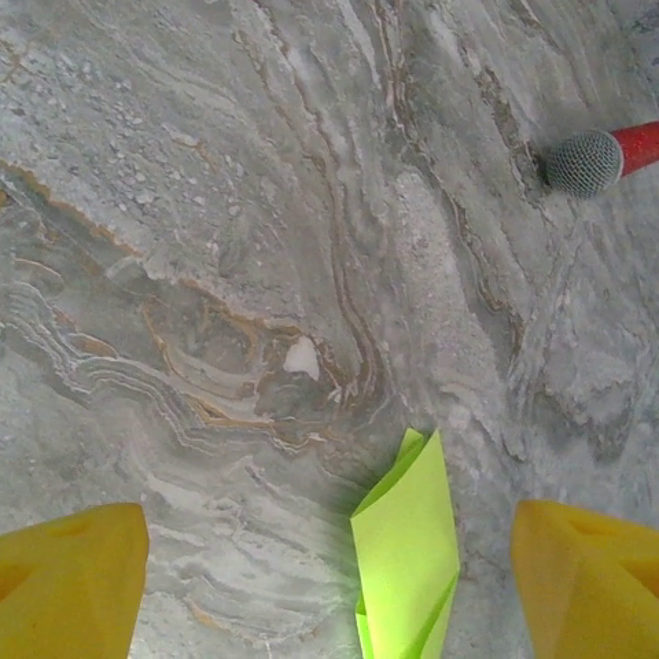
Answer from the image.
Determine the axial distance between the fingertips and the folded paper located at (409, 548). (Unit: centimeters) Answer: 13.6
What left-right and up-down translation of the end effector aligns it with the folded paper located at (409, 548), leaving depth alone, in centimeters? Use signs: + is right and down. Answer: [+4.4, +15.2]
